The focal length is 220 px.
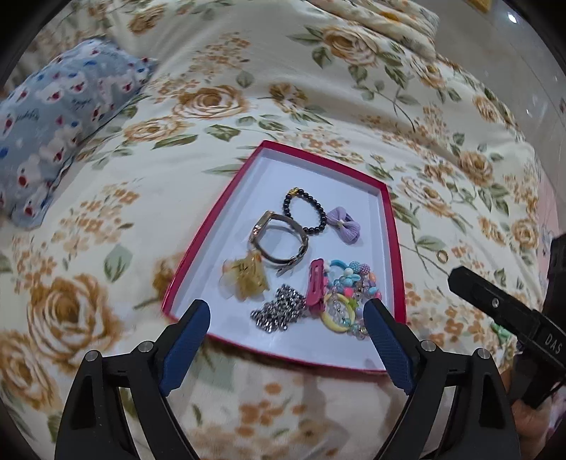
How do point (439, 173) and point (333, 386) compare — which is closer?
point (333, 386)

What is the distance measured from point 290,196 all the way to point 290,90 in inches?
14.13

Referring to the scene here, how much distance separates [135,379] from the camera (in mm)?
51

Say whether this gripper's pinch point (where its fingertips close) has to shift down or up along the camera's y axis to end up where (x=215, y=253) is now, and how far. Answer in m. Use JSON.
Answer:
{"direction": "up", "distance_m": 0.023}

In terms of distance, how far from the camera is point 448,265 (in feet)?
0.924

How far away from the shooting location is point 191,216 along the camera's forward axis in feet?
0.803

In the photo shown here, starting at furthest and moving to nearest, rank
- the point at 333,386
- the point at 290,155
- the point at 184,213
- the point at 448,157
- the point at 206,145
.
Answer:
the point at 448,157
the point at 206,145
the point at 290,155
the point at 184,213
the point at 333,386

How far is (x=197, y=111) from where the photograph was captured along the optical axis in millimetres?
415

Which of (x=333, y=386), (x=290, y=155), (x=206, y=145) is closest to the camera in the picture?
(x=333, y=386)

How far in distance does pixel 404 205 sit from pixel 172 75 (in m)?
0.635

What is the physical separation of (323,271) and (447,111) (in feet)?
2.266

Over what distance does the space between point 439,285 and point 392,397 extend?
0.589 ft

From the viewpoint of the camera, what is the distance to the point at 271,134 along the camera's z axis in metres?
0.413

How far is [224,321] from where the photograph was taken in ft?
0.572

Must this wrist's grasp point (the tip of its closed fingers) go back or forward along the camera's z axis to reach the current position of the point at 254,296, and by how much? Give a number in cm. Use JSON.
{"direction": "forward", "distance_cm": 6.2}

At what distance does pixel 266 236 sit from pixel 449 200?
46.8 centimetres

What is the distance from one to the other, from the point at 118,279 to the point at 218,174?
19.6 centimetres

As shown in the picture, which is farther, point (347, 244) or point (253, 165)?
point (253, 165)

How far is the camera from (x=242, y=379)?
13.9cm

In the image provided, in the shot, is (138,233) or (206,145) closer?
(138,233)

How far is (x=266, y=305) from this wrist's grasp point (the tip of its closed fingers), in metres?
0.062

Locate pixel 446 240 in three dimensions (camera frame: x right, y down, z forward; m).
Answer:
(0.291, -0.003, 0.318)

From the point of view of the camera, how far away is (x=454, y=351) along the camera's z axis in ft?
0.586

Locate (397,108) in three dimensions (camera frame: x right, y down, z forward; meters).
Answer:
(0.313, -0.377, 0.469)

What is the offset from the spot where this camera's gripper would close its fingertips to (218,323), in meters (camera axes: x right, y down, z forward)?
(-0.058, 0.035, 0.041)

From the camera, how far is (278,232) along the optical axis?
0.804 ft

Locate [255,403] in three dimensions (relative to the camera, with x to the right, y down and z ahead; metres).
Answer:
(-0.023, 0.117, 0.126)
